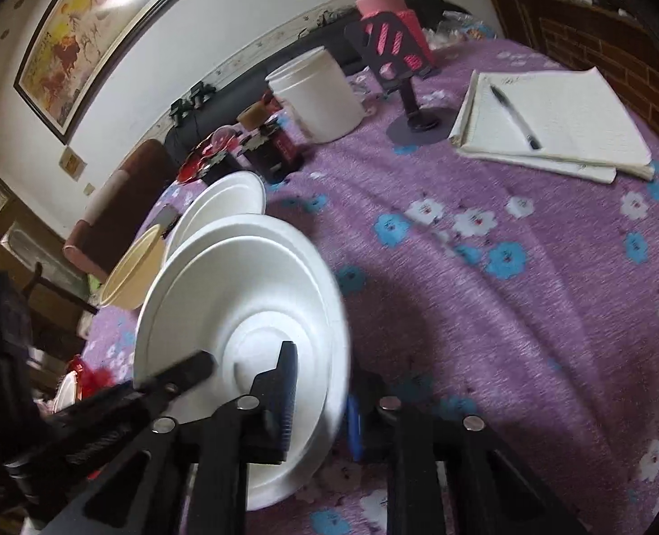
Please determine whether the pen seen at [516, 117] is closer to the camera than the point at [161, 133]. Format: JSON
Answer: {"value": true}
